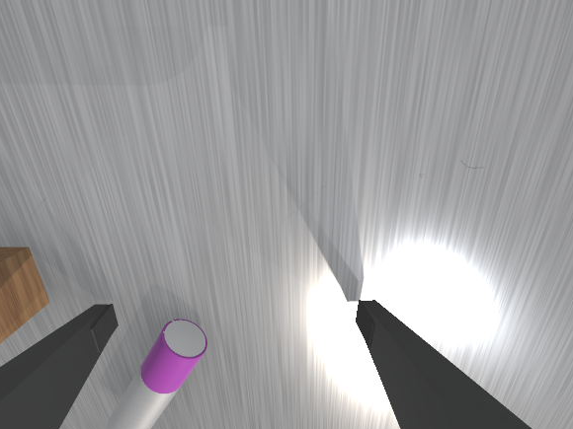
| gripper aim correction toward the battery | left 3.4 centimetres, then down 2.5 centimetres |
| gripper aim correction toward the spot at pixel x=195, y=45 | left 1.0 centimetres, then up 9.9 centimetres |
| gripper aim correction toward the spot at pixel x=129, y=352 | left 5.5 centimetres, then down 3.0 centimetres |
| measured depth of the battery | 11.4 centimetres |
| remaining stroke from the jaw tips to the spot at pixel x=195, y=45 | 0.6 centimetres |
